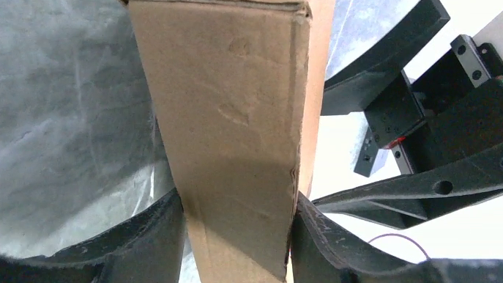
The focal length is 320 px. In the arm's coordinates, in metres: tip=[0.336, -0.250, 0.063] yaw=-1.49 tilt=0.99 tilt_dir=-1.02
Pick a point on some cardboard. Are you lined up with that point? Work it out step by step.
Cardboard: pixel (233, 34)
Spot straight below the gripper: (169, 162)
Error right in the image ≈ -0.031 m (measured in the arm's xy plane; from this camera angle, the point appears right of the landing spot)
Error up in the image ≈ 0.076 m
Image right, in the arm's axes = (cos(yaw), sin(yaw)) = (cos(-1.49), sin(-1.49)) = (0.081, -0.997)
Image up, in the arm's axes = (-sin(yaw), cos(yaw)) = (0.997, 0.081)
Move = error right × image right + error up × image up = -0.031 × (0.081, -0.997) + 0.076 × (0.997, 0.081) = (0.073, 0.037) m
New position = tip + move = (0.336, -0.250) + (0.073, 0.037) = (0.409, -0.213) m
Length of the move = √(0.073² + 0.037²) = 0.082 m
Lined up (within 0.02 m)? 0.082 ≥ 0.02, so no
